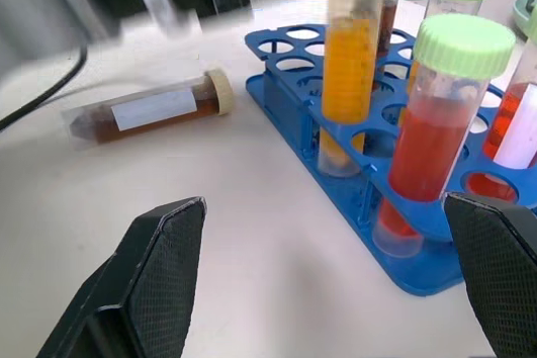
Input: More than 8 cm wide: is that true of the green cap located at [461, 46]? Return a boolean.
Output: False
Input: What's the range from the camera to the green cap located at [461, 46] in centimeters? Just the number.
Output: 13.6
